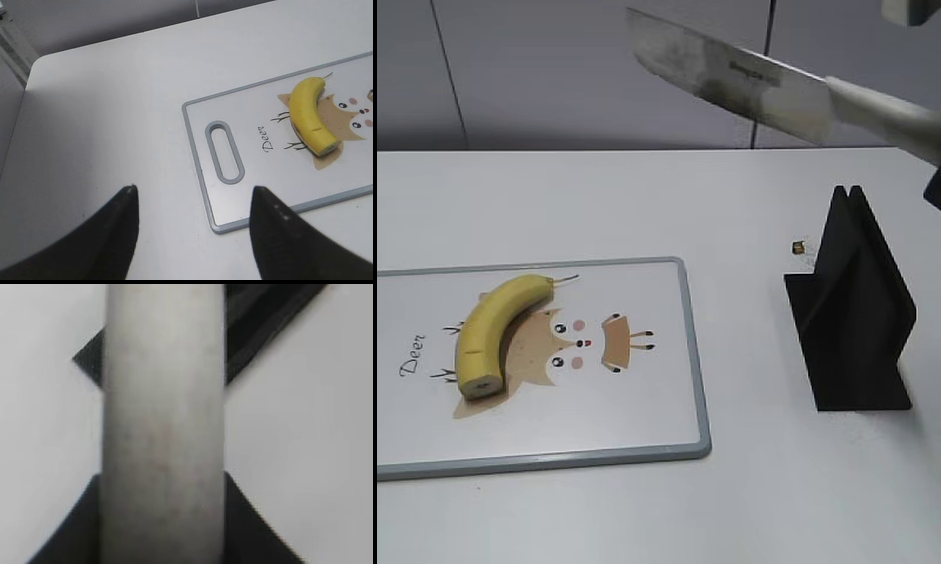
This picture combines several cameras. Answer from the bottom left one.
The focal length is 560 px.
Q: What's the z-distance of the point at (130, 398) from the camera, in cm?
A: approximately 8.6 centimetres
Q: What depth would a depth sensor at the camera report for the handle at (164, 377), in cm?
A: approximately 8.5 centimetres
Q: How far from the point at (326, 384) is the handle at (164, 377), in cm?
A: approximately 29.6 centimetres
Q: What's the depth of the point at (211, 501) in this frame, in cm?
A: approximately 8.9 centimetres
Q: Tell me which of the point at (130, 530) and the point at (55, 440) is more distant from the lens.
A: the point at (55, 440)
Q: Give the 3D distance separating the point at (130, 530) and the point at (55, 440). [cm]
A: approximately 26.3 centimetres
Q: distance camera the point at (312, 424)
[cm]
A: approximately 36.8 centimetres
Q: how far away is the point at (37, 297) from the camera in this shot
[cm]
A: approximately 32.5 centimetres
